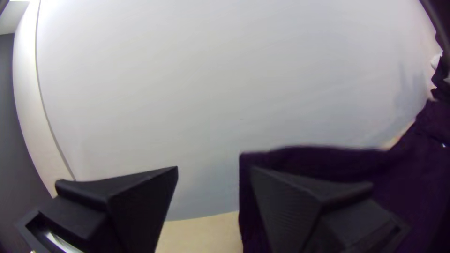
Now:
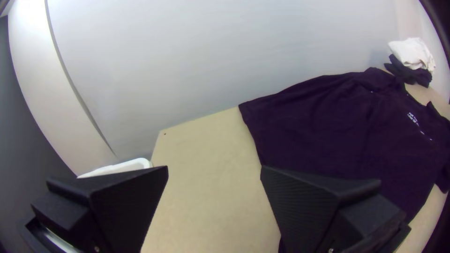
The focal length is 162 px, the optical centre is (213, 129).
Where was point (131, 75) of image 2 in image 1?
[96, 133]
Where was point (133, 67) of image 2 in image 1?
[98, 123]
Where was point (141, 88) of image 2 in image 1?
[109, 153]
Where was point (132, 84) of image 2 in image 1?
[99, 145]
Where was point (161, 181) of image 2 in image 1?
on the gripper
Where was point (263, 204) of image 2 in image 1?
out of view
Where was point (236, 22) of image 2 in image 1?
[242, 48]
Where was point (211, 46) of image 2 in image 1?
[200, 92]
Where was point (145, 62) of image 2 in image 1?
[110, 116]
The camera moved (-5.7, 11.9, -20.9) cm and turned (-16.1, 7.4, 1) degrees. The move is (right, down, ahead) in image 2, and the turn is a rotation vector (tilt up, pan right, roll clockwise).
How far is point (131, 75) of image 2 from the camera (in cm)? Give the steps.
Same point in image 1: (96, 133)
Lens distortion: too large to triangulate
Depth by eye ≈ 50.6 cm
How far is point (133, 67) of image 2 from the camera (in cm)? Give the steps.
Same point in image 1: (98, 123)
Lens distortion: too large to triangulate
Depth by eye ≈ 49.1 cm
